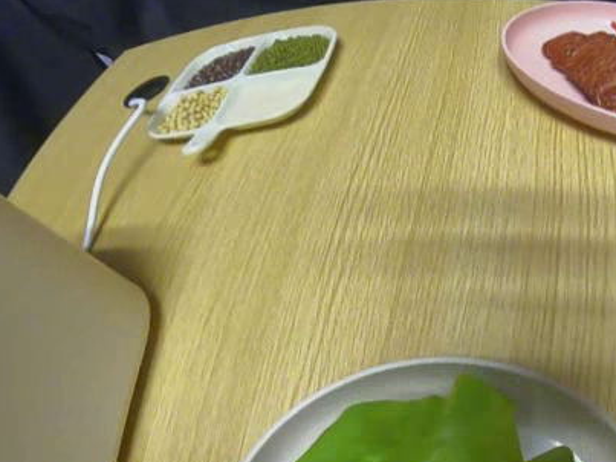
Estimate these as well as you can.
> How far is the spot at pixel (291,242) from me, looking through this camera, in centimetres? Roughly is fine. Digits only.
32
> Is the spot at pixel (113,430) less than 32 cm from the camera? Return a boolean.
True
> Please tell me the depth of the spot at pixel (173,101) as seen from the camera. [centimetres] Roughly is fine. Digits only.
47
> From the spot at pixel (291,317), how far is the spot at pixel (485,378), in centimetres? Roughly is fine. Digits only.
12
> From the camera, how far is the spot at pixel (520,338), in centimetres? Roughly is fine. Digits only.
23
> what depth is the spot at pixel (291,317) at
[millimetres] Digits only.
282
